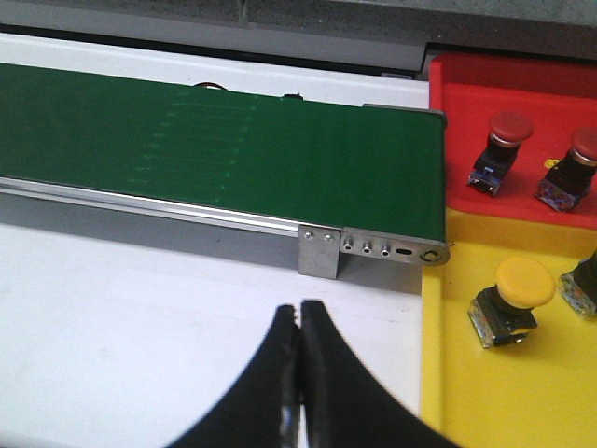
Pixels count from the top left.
Turn the image a quarter turn anticlockwise: which of the yellow button at pixel [525, 284] or the red button at pixel [510, 126] is then nearer the left-hand edge? Format: JSON

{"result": "the red button"}

Which side of the gripper, from the camera's view, would an incorrect description put the red button at pixel [510, 126] on, right or left? Format: JSON

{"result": "left"}

If the image were cropped to keep only x < width / 2, would the part of the yellow tray at pixel [525, 394] be cut out? Format: JSON

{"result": "yes"}

If you pan a magnifier upward starting at the photo's bottom edge, which of the yellow button at pixel [525, 284] or the red button at pixel [510, 126] does it pass over first? Format: JSON

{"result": "the yellow button"}

